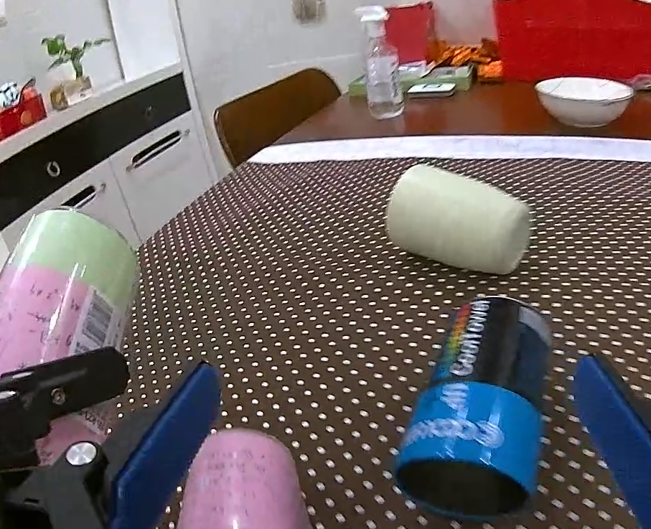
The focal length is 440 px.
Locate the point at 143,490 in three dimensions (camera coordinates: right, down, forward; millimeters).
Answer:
(-39, 47, 78)

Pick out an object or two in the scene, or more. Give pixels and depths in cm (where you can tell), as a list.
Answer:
- smaller pink cup (240, 510): 16.8 cm
- red bag (577, 26): 78.6 cm
- white bowl (584, 97)
- pale green cup (455, 227): 33.5 cm
- brown dotted tablecloth (645, 295): 28.4 cm
- spray bottle (380, 69): 77.2 cm

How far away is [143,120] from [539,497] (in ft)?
4.869

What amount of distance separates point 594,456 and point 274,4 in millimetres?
1435

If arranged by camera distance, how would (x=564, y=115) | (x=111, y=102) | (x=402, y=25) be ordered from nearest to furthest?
1. (x=564, y=115)
2. (x=402, y=25)
3. (x=111, y=102)

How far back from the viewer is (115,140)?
124.8cm

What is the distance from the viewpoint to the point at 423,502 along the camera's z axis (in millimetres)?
202

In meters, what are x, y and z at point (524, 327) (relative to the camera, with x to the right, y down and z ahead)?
(0.105, 0.035, 0.218)

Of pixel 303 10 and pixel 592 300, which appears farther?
pixel 303 10

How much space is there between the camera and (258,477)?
18.8cm

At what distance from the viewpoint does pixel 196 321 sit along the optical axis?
0.391 meters

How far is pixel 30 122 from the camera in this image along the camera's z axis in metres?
1.001

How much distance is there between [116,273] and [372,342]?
199 mm

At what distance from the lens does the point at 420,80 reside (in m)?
0.955

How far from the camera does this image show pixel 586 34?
78.7 centimetres

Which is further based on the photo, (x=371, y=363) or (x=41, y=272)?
(x=371, y=363)

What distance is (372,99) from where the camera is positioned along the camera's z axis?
811mm

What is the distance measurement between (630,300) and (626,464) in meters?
0.270
